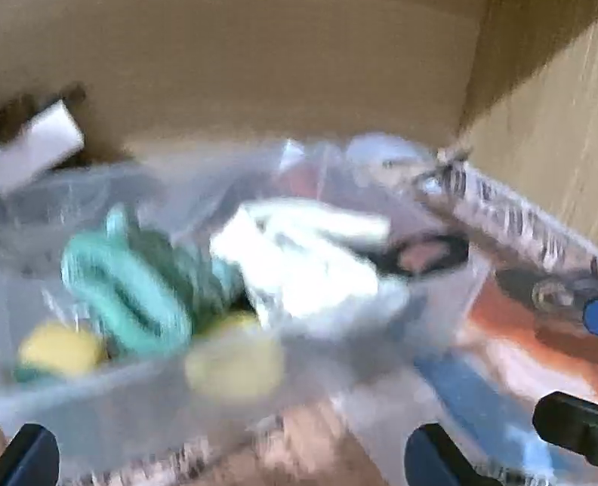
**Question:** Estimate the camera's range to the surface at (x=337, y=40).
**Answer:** 42cm.

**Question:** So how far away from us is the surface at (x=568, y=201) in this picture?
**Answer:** 42cm.

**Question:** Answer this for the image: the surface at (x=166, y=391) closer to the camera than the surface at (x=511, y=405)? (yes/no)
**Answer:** Yes.

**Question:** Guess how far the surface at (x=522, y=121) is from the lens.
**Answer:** 46cm.

